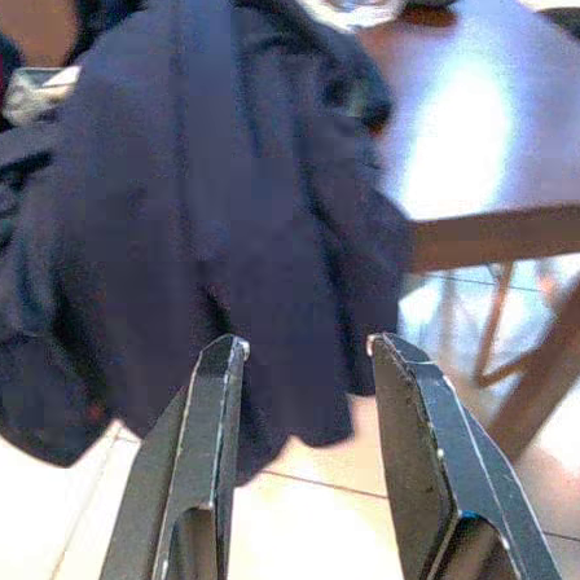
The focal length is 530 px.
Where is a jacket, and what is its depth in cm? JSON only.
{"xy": [196, 201], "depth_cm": 27.3}
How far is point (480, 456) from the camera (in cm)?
7.3
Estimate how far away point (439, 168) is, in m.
0.379
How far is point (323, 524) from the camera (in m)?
0.859
